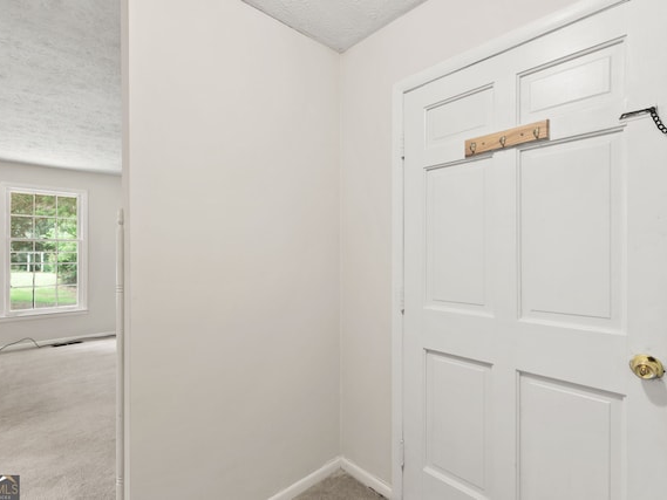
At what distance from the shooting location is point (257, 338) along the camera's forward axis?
1774 millimetres

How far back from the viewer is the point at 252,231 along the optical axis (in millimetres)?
1755

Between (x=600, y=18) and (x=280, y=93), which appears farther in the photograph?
(x=280, y=93)

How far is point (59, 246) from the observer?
5.13 metres

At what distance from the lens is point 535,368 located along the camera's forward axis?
4.53 ft

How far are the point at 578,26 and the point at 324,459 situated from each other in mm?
2369

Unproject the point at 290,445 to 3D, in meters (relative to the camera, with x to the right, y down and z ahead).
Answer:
(-0.24, 1.07, 1.90)

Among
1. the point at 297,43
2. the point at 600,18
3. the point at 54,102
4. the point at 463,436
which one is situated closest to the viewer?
the point at 600,18

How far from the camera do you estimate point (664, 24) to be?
113 centimetres

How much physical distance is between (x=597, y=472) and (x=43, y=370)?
4.98 meters

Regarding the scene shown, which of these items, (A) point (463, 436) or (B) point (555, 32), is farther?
(A) point (463, 436)

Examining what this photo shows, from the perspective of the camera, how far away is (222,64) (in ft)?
5.36

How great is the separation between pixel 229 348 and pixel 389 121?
56.3 inches

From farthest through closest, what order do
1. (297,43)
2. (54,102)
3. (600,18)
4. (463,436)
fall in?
1. (54,102)
2. (297,43)
3. (463,436)
4. (600,18)

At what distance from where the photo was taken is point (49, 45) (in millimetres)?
2082

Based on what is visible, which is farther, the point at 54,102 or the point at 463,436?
the point at 54,102

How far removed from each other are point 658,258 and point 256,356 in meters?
1.63

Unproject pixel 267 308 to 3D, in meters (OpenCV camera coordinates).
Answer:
(-0.35, 0.31, 1.82)

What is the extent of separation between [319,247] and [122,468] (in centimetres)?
137

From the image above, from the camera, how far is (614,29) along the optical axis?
47.8 inches

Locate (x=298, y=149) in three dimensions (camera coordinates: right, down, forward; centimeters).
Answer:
(-20, -56, 195)

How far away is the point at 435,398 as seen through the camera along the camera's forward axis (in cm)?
171

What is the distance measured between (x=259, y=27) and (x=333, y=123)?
638 millimetres
